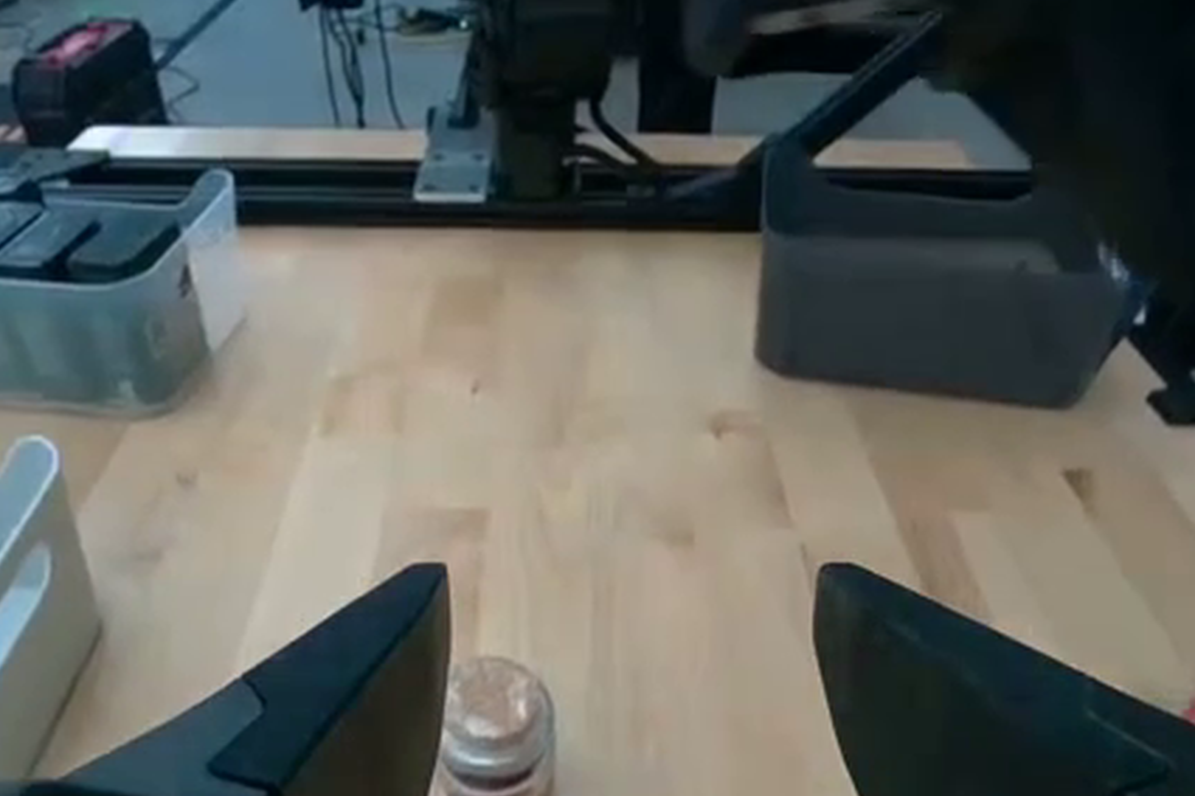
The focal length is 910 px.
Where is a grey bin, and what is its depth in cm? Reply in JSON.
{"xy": [934, 293], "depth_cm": 45.7}
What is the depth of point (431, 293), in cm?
57.2
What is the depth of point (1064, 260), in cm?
55.2
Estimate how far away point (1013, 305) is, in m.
0.451
